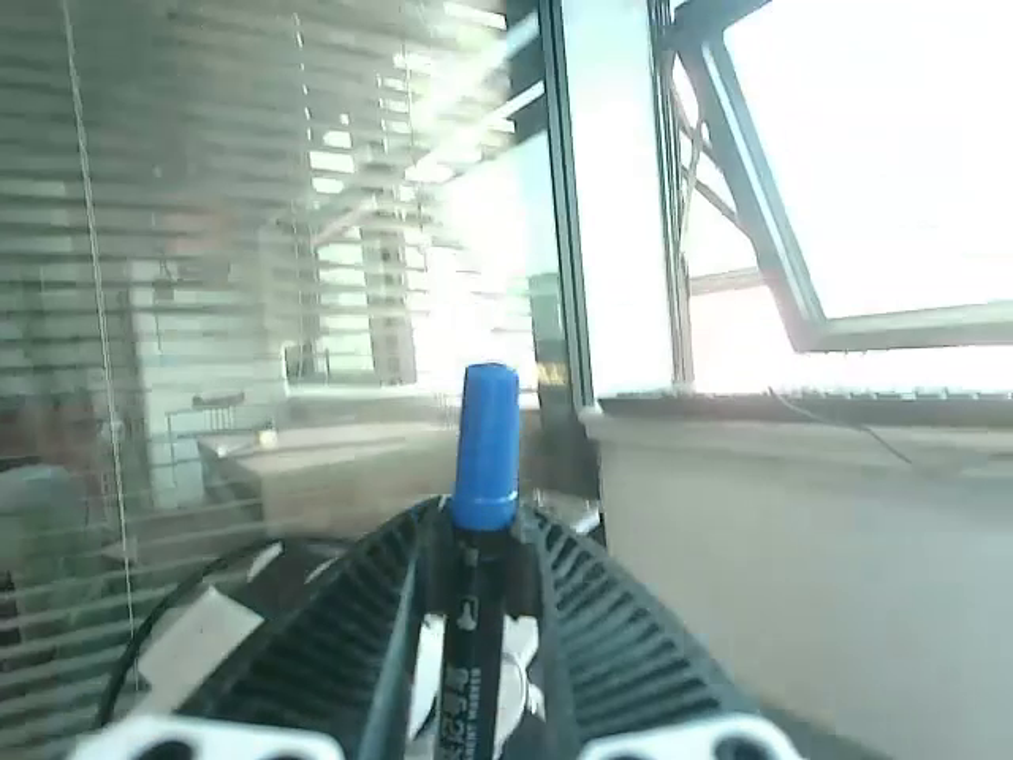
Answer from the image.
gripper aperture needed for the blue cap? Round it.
1 cm.
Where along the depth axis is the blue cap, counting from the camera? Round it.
12 cm.
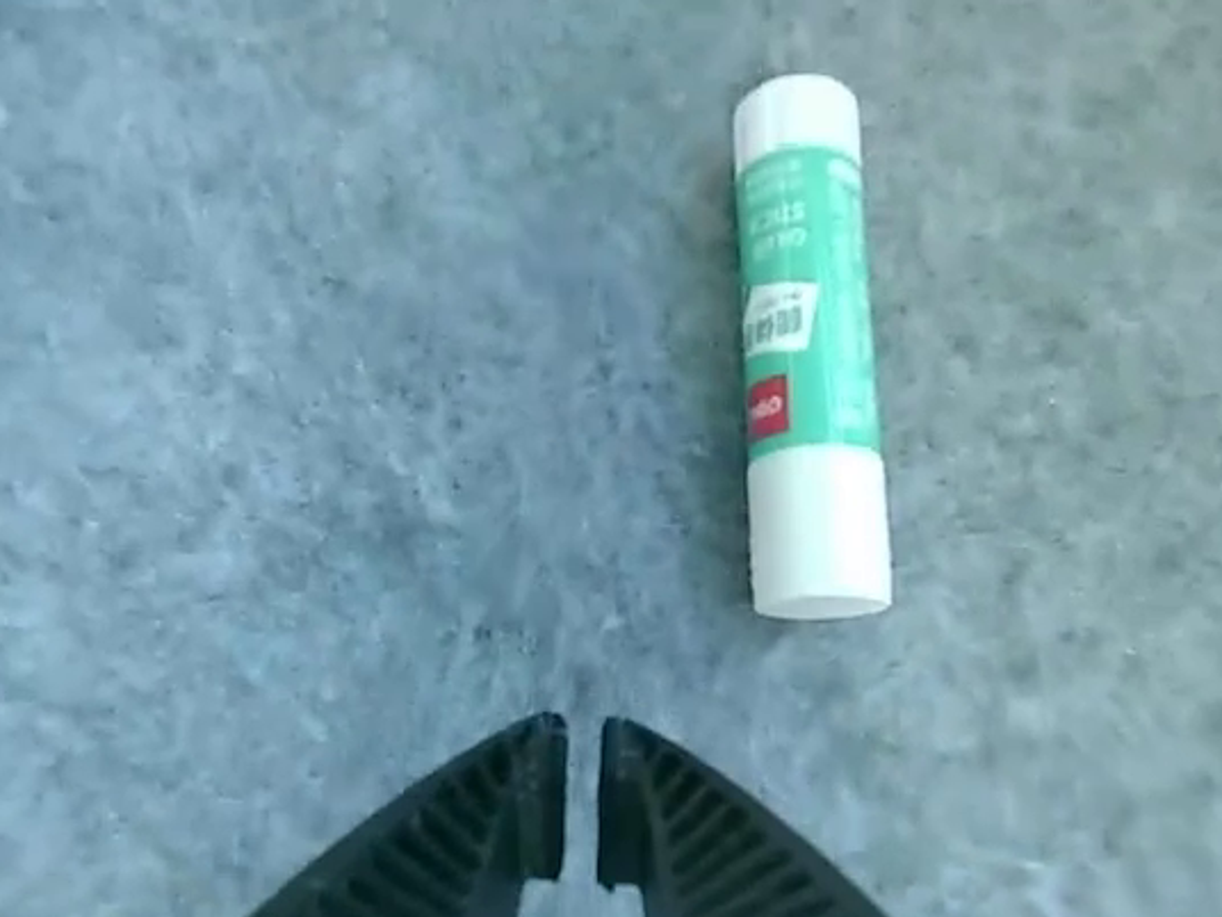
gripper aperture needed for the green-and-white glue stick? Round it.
2 cm.
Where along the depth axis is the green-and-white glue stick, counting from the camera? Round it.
15 cm.
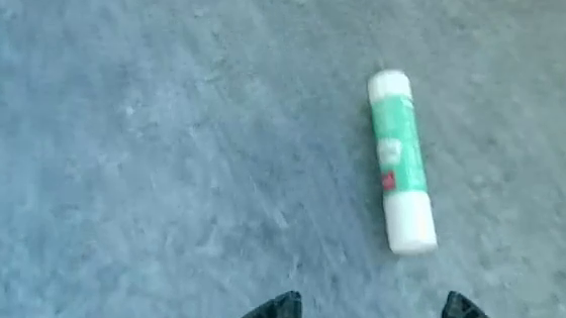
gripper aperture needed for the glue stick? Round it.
2 cm.
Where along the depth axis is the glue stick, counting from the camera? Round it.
20 cm.
